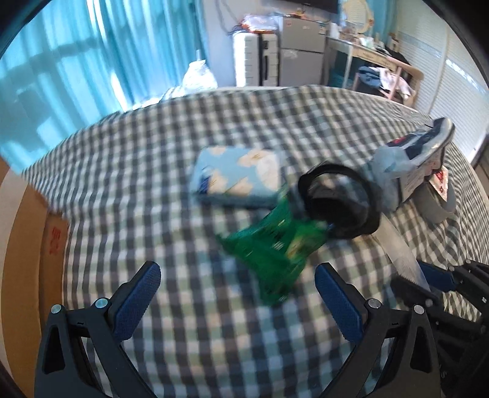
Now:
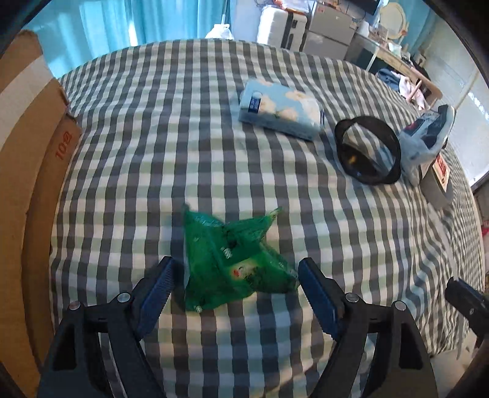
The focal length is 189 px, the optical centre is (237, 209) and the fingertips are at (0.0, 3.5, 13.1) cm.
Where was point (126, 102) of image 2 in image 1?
[98, 192]
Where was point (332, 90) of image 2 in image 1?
[301, 126]
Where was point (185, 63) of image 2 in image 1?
[145, 137]
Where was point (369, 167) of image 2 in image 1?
[346, 216]
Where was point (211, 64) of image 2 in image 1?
[169, 133]
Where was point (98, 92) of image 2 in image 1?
[75, 180]
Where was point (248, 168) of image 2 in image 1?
[209, 257]
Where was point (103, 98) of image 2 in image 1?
[80, 187]
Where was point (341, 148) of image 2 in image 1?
[310, 203]
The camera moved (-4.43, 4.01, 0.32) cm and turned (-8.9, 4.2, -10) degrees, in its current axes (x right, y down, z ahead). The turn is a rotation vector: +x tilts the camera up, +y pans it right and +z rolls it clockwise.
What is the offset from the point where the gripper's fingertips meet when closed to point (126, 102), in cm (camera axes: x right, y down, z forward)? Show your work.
Same point in image 1: (98, 192)
Lens distortion: too large to triangulate
Estimated depth ≈ 14.9 cm
Right of the camera ≈ -11.6 cm
Down from the camera ≈ -11.3 cm
From the fingertips = (right, down, depth) - fingertips = (-11.6, -11.3, 14.9) - (0.0, 3.5, 13.1) = (-11.6, -14.8, 1.8) cm
Between the fingers? no
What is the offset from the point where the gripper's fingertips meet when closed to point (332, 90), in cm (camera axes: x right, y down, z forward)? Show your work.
Same point in image 1: (301, 126)
Lens distortion: too large to triangulate
Estimated depth ≈ 19.1 cm
Right of the camera ≈ 12.8 cm
Down from the camera ≈ -15.9 cm
From the fingertips = (right, down, depth) - fingertips = (12.8, -15.9, 19.1) - (0.0, 3.5, 13.1) = (12.8, -19.4, 6.0) cm
Between the fingers? no
